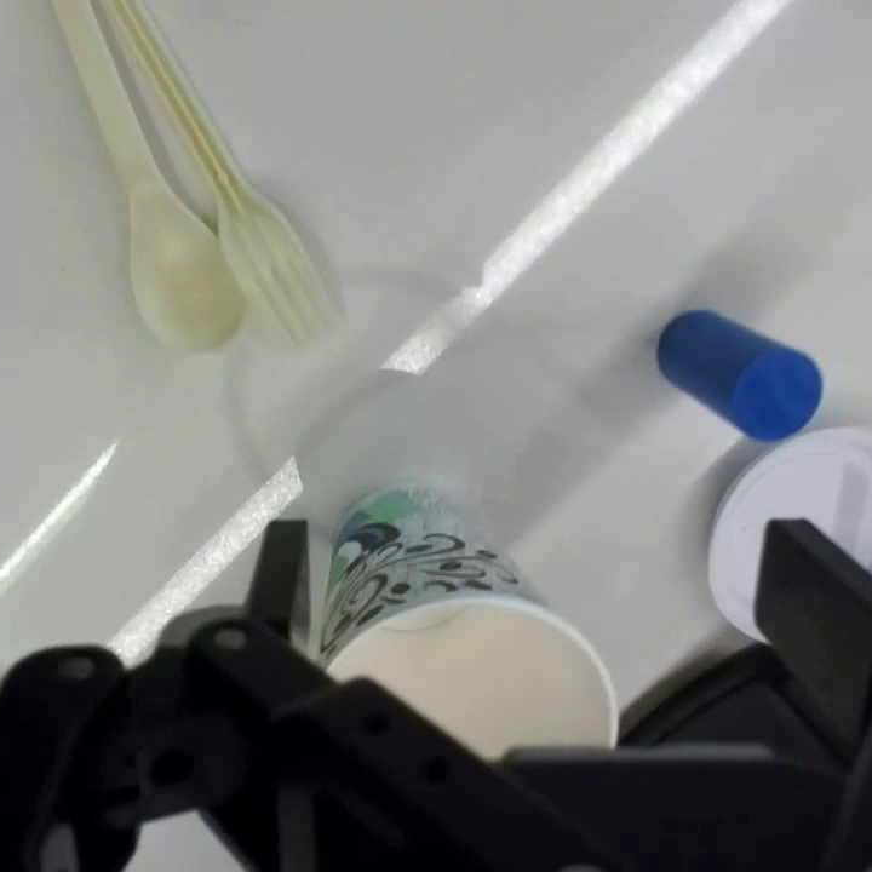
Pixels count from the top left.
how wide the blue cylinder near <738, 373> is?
29 millimeters
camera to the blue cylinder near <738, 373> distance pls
275 millimeters
